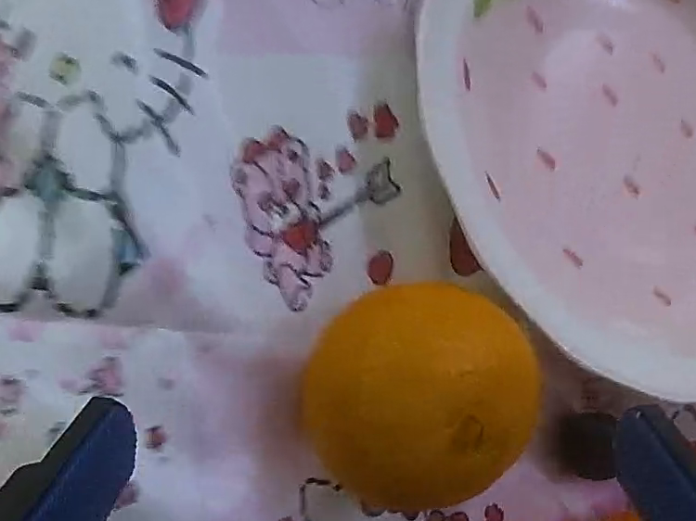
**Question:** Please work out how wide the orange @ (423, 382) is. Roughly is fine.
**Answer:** About 6cm.

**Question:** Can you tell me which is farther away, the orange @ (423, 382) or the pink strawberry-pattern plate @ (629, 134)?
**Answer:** The pink strawberry-pattern plate.

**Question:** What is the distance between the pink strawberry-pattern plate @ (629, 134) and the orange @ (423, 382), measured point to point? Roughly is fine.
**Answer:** About 14cm.

